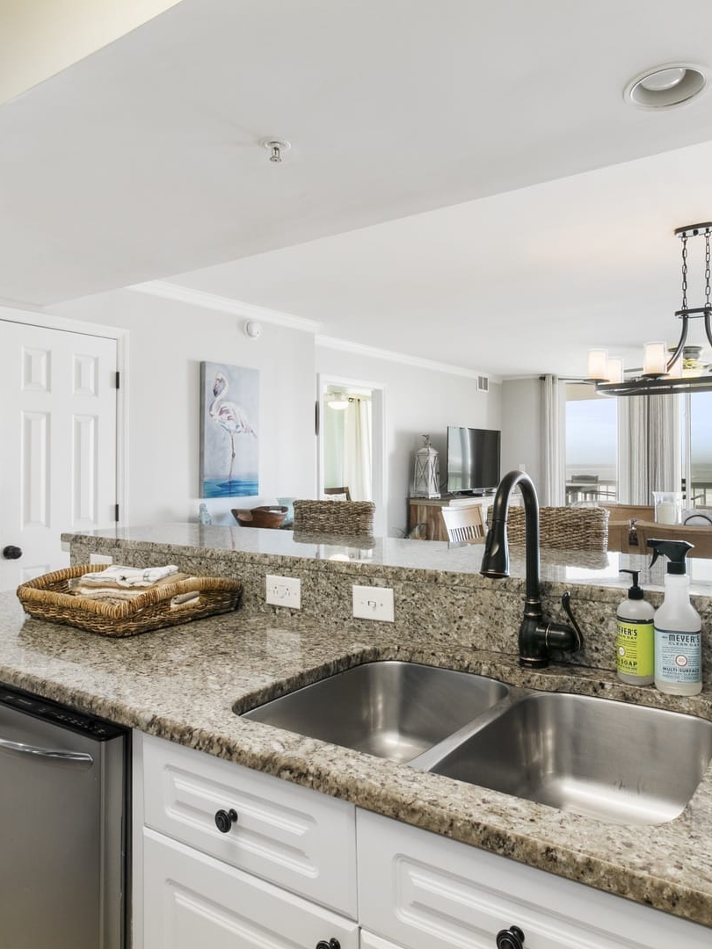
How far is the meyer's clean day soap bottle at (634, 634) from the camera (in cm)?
118.3
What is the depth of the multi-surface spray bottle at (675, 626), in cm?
112.9
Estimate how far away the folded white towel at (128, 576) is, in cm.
179.9
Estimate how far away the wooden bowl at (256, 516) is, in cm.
435.5
